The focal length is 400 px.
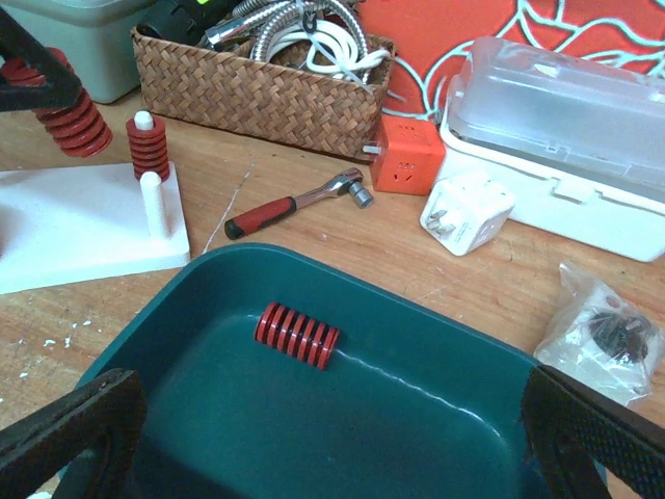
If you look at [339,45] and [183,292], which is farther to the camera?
[339,45]

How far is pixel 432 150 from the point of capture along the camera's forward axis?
0.392m

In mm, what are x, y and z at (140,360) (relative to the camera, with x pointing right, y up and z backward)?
(-101, -61, -215)

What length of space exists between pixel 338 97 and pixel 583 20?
12.01 inches

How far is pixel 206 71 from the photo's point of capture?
40.1cm

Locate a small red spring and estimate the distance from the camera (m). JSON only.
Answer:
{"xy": [298, 335], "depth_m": 0.259}

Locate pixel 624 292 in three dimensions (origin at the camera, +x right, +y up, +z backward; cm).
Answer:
(28.6, -4.4, -38.6)

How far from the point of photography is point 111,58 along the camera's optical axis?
0.412 m

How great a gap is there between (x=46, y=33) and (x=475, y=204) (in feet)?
1.437

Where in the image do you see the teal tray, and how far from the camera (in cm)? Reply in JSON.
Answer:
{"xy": [447, 416], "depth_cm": 26.5}

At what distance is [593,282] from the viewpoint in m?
0.327

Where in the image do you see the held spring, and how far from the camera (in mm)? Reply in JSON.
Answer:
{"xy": [68, 120], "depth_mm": 210}

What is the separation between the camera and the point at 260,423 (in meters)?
0.242

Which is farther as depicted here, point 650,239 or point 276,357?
point 650,239

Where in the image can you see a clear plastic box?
[561, 114]

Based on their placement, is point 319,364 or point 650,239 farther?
point 650,239

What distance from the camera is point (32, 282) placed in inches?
10.93

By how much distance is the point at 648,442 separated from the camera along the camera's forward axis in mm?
59

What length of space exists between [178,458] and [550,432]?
0.204 meters

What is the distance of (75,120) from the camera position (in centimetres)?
21.3

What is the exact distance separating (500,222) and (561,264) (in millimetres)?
66
